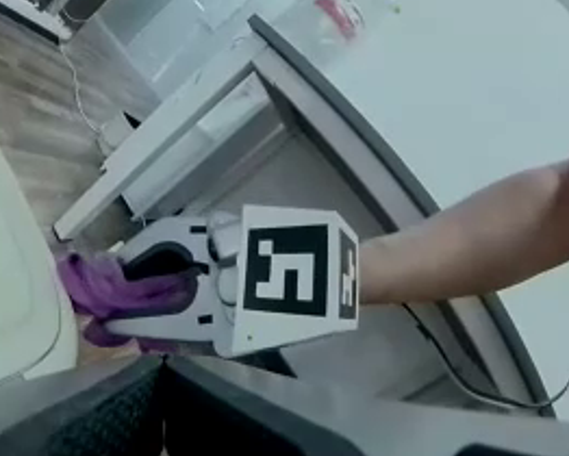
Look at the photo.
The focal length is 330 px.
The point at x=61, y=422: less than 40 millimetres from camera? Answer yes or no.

no

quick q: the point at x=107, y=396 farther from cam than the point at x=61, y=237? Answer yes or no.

no

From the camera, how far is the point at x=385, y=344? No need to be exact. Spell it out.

one thousand three hundred seventy-nine millimetres

